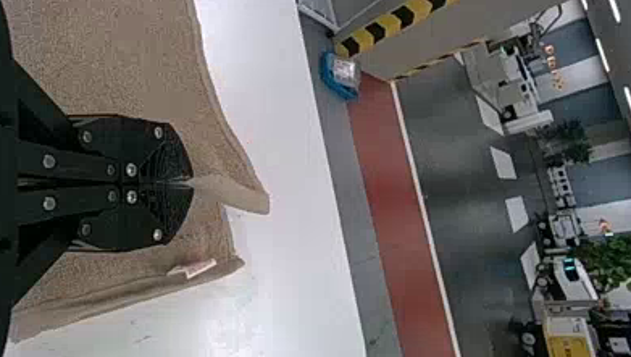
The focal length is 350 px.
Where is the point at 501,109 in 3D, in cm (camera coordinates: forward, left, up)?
(799.7, -421.5, 157.8)

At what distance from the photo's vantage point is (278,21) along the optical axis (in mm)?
473

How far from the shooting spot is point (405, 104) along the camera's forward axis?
3.38 metres

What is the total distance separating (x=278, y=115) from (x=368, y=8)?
6.591 ft

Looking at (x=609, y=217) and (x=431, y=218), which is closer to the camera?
(x=431, y=218)

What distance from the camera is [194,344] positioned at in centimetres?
27.6

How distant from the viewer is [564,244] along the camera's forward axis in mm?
7761

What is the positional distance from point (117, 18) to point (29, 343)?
243 millimetres

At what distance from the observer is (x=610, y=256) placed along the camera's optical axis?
7.13 metres

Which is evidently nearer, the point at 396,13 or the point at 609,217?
the point at 396,13

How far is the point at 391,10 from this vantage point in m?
2.08

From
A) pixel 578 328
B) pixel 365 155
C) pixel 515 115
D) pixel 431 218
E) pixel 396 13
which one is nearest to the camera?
pixel 396 13

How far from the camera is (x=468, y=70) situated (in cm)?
623.9

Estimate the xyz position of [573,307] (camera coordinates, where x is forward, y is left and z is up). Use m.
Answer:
(5.240, -3.862, -1.935)

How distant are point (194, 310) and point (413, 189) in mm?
2889

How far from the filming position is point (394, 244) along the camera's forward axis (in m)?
2.50

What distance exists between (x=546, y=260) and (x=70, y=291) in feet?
29.11
